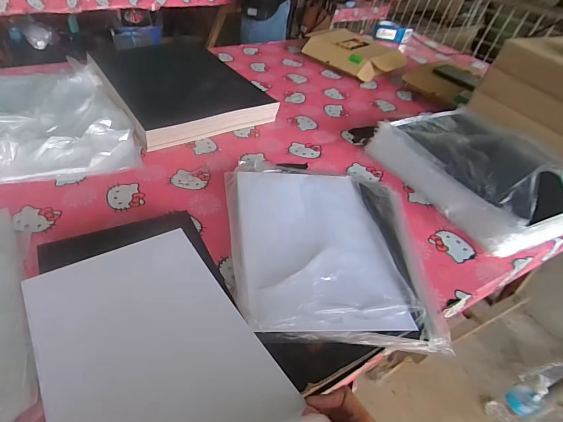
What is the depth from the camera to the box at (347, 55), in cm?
135.2
